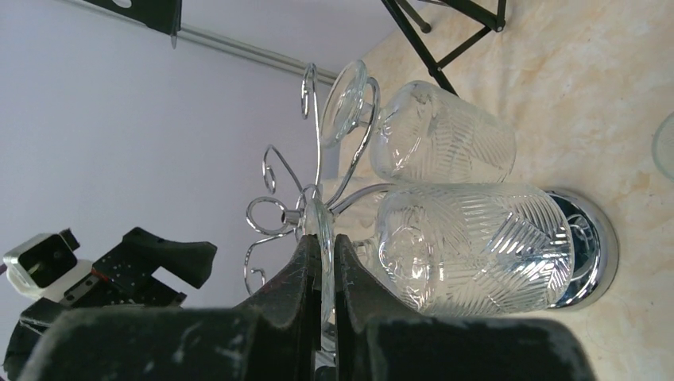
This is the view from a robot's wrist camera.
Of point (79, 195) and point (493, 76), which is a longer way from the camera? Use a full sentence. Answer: When point (79, 195) and point (493, 76) are compared by camera distance, the farther is point (79, 195).
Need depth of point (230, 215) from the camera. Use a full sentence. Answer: Seen from the camera, point (230, 215) lies at a depth of 0.864 m.
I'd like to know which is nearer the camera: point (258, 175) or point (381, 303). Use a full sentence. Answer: Comparing point (258, 175) and point (381, 303), the smaller distance from the camera belongs to point (381, 303).
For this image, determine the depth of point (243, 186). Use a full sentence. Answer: Looking through the camera, point (243, 186) is about 0.886 m away.
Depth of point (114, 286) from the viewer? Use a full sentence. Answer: Point (114, 286) sits 0.337 m from the camera.
